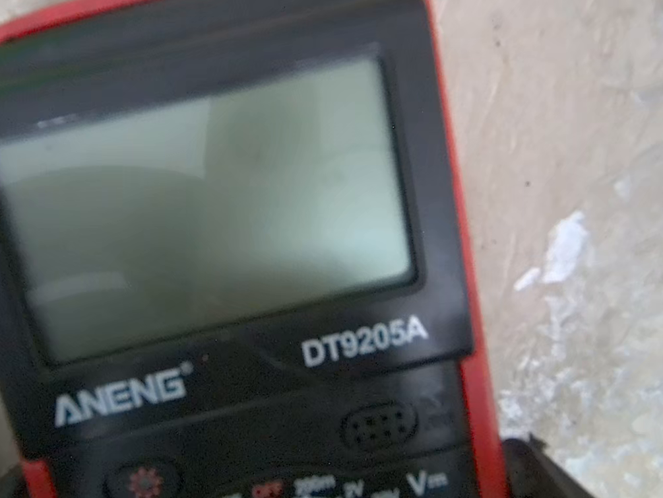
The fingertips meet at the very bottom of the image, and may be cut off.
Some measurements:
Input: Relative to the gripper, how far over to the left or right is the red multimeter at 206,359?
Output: left 1.3 centimeters
